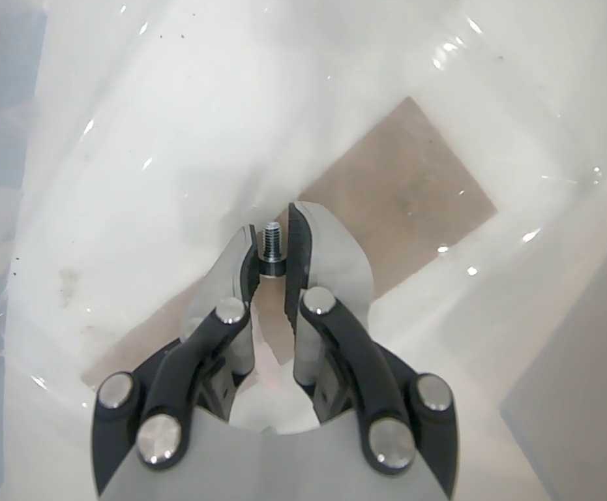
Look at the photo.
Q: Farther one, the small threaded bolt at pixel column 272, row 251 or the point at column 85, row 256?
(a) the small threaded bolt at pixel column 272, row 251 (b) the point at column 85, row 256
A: b
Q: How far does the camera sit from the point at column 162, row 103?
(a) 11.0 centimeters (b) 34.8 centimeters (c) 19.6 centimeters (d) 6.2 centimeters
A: a
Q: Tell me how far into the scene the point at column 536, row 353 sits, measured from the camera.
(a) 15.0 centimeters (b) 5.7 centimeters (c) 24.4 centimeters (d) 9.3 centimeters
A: a
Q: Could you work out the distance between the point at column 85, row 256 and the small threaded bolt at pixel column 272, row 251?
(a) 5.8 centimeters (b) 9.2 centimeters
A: b
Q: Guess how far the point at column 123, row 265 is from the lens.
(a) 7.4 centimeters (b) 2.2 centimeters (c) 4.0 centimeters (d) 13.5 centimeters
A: d
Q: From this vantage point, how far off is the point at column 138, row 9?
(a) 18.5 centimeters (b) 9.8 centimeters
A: b
